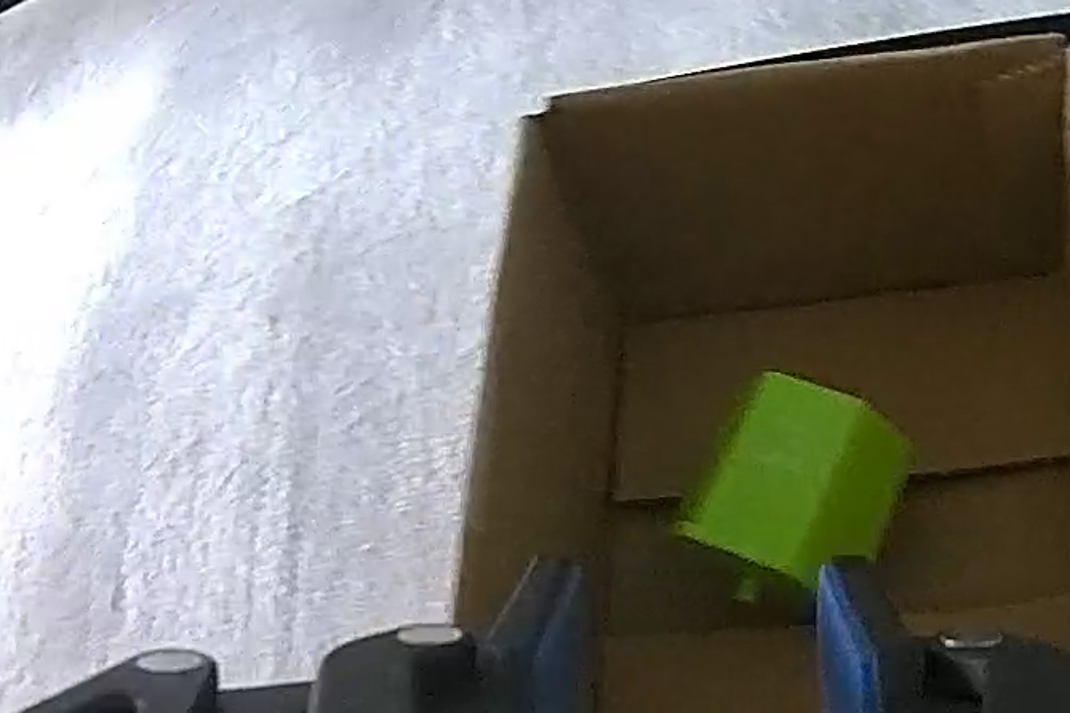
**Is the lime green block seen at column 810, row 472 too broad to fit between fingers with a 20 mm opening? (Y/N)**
Y

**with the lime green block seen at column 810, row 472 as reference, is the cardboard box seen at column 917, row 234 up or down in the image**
Up

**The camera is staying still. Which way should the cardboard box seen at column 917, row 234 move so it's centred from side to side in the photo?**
Left

